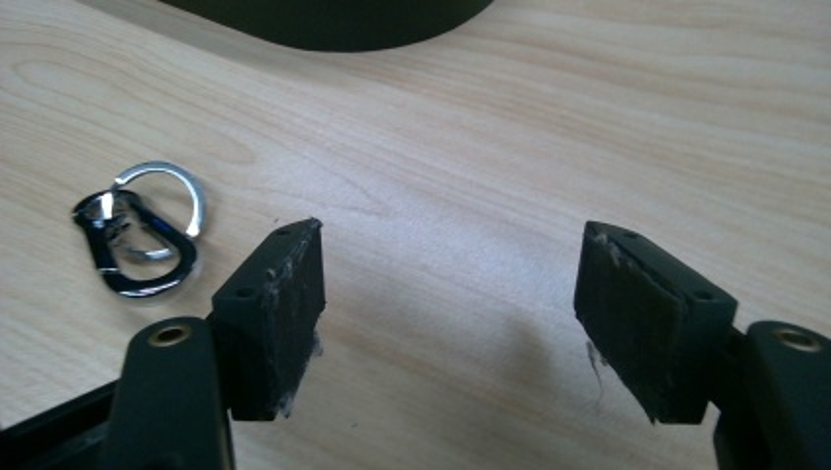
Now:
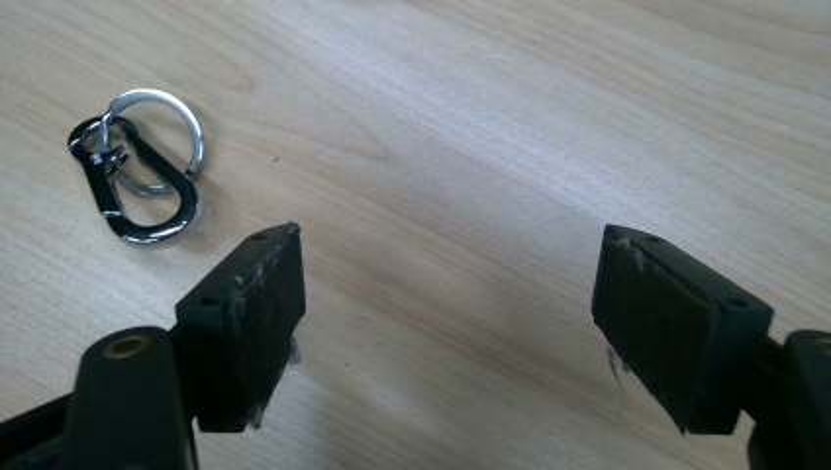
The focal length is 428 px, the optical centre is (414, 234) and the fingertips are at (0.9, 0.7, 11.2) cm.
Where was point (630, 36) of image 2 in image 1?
[590, 99]
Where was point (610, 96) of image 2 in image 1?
[583, 146]
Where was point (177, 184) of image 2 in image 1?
[177, 242]
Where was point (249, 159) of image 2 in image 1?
[249, 222]
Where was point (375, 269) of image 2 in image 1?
[379, 318]
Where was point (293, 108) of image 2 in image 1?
[292, 176]
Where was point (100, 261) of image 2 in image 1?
[86, 332]
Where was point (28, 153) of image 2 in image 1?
[28, 232]
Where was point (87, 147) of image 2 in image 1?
[89, 216]
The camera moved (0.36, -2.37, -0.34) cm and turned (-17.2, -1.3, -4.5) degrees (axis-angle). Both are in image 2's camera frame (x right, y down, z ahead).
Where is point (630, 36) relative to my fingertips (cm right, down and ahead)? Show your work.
Same point in image 1: (590, 99)
Lens distortion: small
Corrected for the turn = (590, 99) rotated by (17.2, 1.3, 4.5) degrees = (647, -46)
Disparity in y = -46 - 36 = -82 px
Pixels from centre = -46 - 234 = -280 px
Depth = (focal length * move down - pixels from centre * move ahead) / disparity = (428 * (-2.37) - (-280) * (-0.34)) / (-82) = (-1014.36 - 95.2) / (-82) = -1109.56 / (-82) = 13.5 cm
Right of the camera = (x - centre x) * depth / focal length = (630 - 414) * 13.5 / 428 = 6.8 cm
Down from the camera = (y - centre y) * depth / focal length = (36 - 234) * 13.5 / 428 = -6.2 cm
Offset = (right, down, depth) - fingertips = (6.8, -6.2, 13.5) - (0.9, 0.7, 11.2) = (5.9, -6.9, 2.3) cm
Is that point where the fingertips would close? no
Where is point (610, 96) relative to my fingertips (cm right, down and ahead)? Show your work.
Same point in image 1: (583, 146)
Lens distortion: small
Corrected for the turn = (583, 146) rotated by (17.2, 1.3, 4.5) degrees = (627, 14)
Disparity in y = 14 - 96 = -82 px
Pixels from centre = 14 - 234 = -220 px
Depth = (focal length * move down - pixels from centre * move ahead) / disparity = (428 * (-2.37) - (-220) * (-0.34)) / (-82) = (-1014.36 - 74.8) / (-82) = -1089.16 / (-82) = 13.3 cm
Right of the camera = (x - centre x) * depth / focal length = (610 - 414) * 13.3 / 428 = 6.1 cm
Down from the camera = (y - centre y) * depth / focal length = (96 - 234) * 13.3 / 428 = -4.3 cm
Offset = (right, down, depth) - fingertips = (6.1, -4.3, 13.3) - (0.9, 0.7, 11.2) = (5.2, -5.0, 2.1) cm
Is that point where the fingertips would close? no
